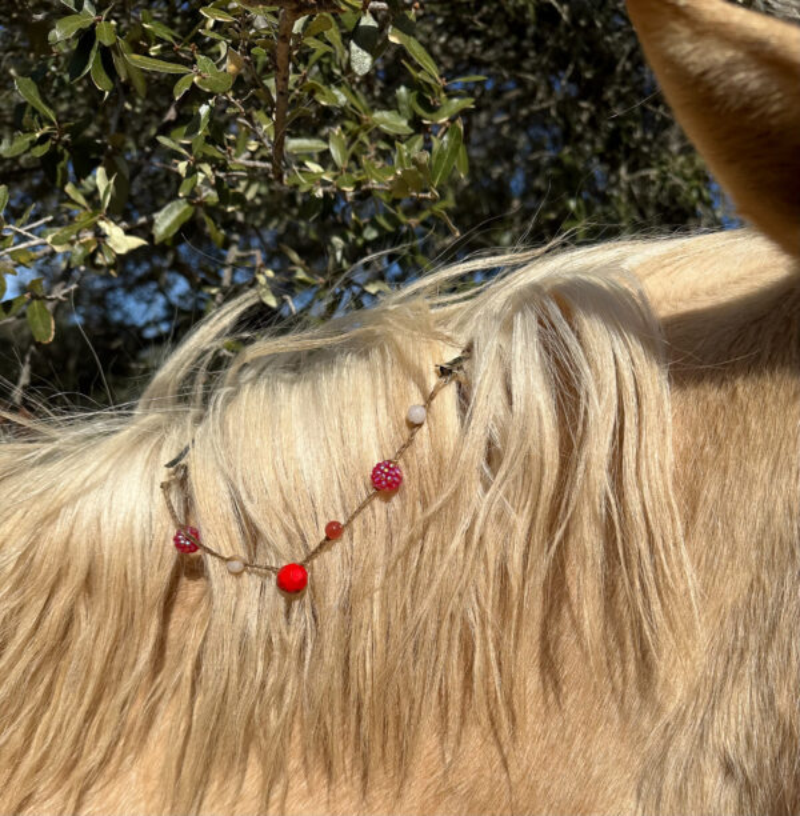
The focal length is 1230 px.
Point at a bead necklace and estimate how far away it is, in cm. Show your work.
Pixel: (332, 530)
Edges: (180, 551), (468, 356)
Apparent span = √((468 - 180)² + (551 - 356)²) = 348 px
Real span ≈ 25.4 cm
Depth = focal length · real span / apparent span = 1230 · 25.4 / 348 = 89.8 cm
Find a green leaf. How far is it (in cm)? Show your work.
Pixel: (155, 64)
Edges: (126, 58), (190, 72)
Apparent span = √((190 - 126)² + (72 - 58)²) = 66 px
Real span ≈ 6.2 cm
Depth = focal length · real span / apparent span = 1230 · 6.2 / 66 = 115.5 cm
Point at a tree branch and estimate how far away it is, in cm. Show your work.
Pixel: (282, 86)
Edges: (276, 180), (287, 8)
Apparent span = √((287 - 276)² + (180 - 8)²) = 172 px
Real span ≈ 16.2 cm
Depth = focal length · real span / apparent span = 1230 · 16.2 / 172 = 115.8 cm
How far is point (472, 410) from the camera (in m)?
0.898
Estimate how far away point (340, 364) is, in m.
0.959
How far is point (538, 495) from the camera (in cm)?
87.7
